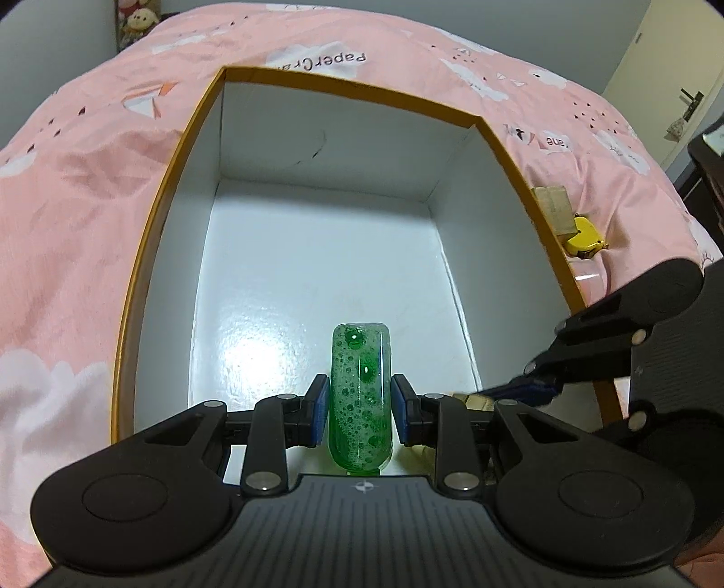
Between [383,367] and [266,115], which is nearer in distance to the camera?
[383,367]

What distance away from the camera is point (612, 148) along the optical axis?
25.97 inches

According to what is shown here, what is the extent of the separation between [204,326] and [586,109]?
114.2 centimetres

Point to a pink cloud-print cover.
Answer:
(73, 235)

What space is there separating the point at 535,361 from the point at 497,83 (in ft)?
2.608

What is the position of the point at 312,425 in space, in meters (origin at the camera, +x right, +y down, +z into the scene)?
(-0.016, 0.041, 0.106)

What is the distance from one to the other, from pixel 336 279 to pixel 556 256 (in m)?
0.154

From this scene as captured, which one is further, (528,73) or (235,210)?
(528,73)

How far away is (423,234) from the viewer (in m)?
0.302

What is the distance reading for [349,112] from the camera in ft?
0.737

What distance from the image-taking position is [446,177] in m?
0.291

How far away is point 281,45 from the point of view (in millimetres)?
429

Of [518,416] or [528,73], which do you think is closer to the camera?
[518,416]

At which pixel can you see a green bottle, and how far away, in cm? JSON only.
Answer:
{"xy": [361, 398], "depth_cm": 15.4}

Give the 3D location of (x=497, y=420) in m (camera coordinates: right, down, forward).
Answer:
(0.040, 0.034, 0.089)

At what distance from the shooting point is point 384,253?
27.7 centimetres

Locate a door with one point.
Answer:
[679, 73]

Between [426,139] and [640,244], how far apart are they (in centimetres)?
27.0

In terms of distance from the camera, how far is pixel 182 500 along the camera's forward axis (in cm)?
4.7

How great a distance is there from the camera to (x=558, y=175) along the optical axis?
13.68 inches
